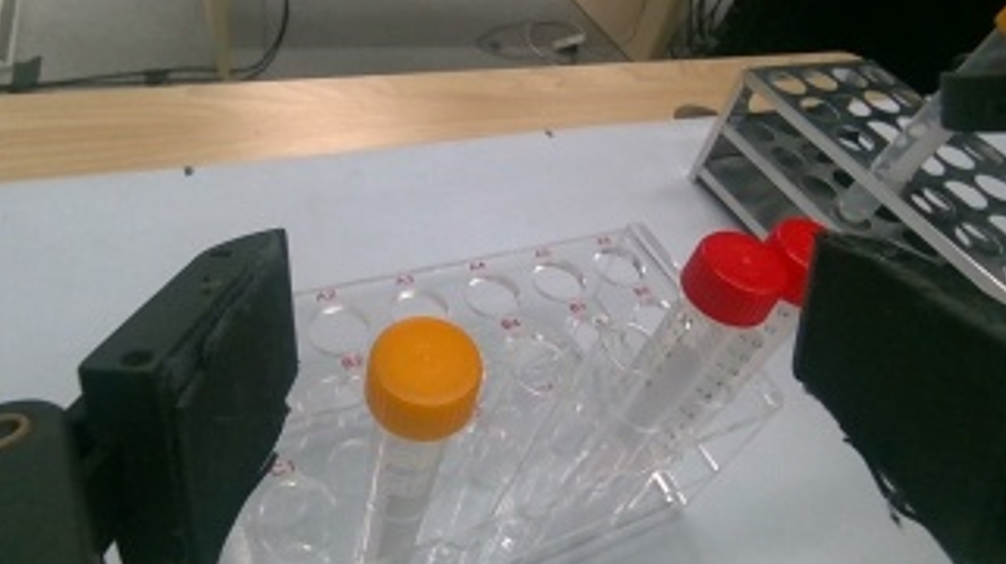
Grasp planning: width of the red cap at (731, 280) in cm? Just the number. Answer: 2.0
